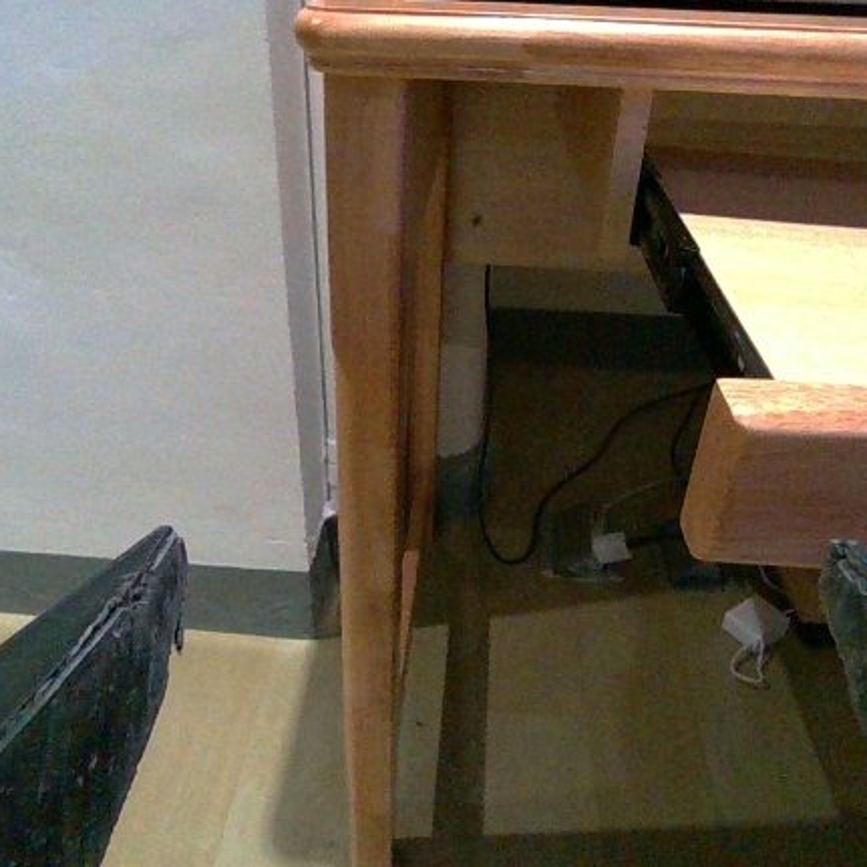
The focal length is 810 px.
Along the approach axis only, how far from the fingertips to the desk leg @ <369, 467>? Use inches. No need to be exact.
12 inches
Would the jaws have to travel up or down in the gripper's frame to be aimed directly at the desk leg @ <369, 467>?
down
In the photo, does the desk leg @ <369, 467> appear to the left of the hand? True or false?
true
